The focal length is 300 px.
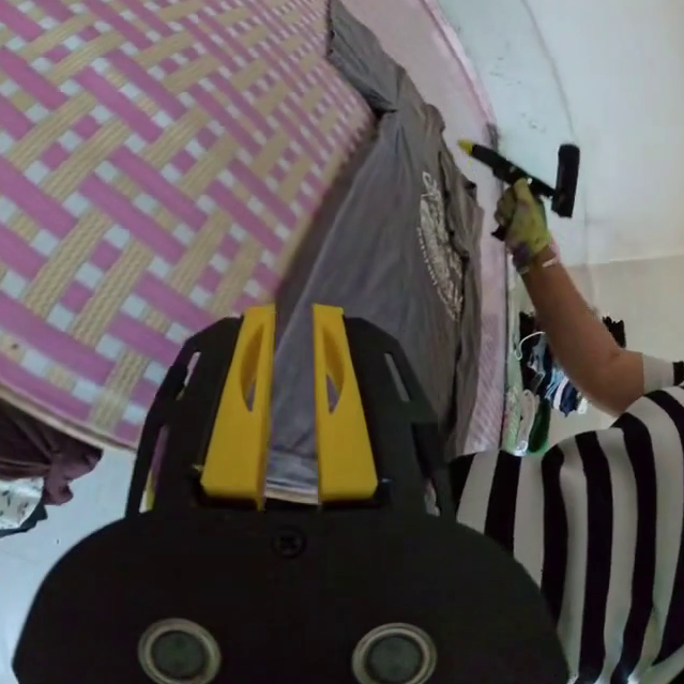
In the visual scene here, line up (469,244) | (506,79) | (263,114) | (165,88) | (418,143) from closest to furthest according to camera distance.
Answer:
(165,88) < (263,114) < (418,143) < (469,244) < (506,79)

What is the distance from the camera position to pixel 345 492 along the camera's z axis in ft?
0.214

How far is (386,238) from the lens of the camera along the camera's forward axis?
305mm

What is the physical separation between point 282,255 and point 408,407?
6.00 inches

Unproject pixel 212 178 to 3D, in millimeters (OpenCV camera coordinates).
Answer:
(-77, -99, 153)

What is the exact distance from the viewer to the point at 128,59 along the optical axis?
9.5 centimetres

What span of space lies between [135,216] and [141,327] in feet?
0.188

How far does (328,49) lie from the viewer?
0.244 metres

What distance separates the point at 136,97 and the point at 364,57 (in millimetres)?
338

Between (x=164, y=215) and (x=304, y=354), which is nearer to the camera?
(x=164, y=215)

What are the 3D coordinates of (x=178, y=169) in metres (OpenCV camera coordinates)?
(-0.091, -0.097, 0.135)

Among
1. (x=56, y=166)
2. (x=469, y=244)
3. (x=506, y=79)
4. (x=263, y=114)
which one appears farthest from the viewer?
(x=506, y=79)

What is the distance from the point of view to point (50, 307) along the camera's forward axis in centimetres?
9.2

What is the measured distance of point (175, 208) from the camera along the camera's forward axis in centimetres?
13.7

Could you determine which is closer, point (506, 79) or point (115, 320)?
point (115, 320)

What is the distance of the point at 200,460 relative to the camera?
65 mm

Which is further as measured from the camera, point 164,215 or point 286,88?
point 286,88

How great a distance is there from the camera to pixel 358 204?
262 mm

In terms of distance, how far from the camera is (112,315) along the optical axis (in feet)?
0.381

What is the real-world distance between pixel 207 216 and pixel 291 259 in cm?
7.0

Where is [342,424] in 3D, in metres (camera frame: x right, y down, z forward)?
(0.000, 0.022, 0.078)

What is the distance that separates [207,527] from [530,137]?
2.116 m

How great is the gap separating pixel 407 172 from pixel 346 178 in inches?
5.82
